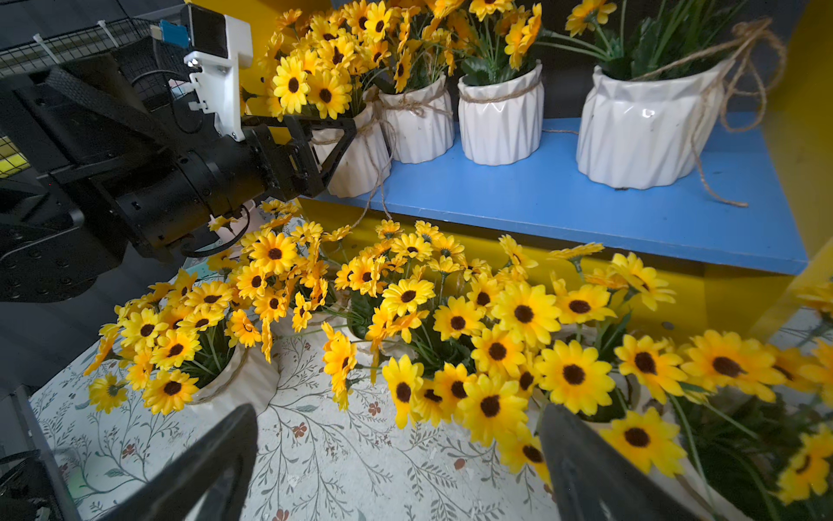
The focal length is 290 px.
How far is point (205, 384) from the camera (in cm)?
30.8
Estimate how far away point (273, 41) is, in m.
0.370
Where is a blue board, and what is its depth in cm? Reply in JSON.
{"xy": [536, 196], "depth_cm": 28.5}
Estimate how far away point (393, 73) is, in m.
0.348
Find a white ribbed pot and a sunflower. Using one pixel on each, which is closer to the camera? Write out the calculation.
White ribbed pot: pixel (499, 125), depth ≈ 30.8 cm
Sunflower: pixel (577, 380), depth ≈ 17.8 cm
Comparison: 17.8 < 30.8
Closer: sunflower
